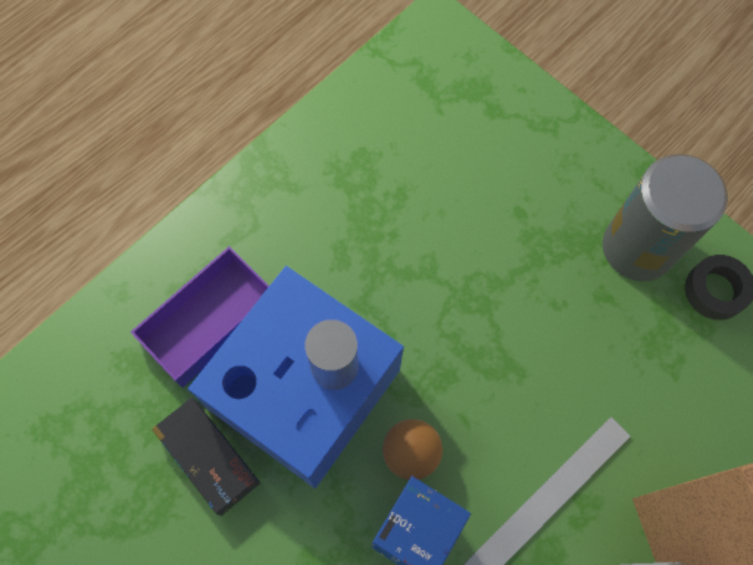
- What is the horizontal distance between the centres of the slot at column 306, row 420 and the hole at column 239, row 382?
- 59 millimetres
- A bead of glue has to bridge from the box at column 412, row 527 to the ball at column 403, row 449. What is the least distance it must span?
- 7 millimetres
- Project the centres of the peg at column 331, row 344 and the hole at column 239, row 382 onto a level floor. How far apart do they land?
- 72 millimetres
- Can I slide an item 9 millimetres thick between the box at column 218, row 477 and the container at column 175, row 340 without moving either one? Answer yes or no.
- yes
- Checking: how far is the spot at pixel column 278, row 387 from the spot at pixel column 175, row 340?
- 138 millimetres
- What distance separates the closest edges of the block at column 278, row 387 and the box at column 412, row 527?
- 61 millimetres
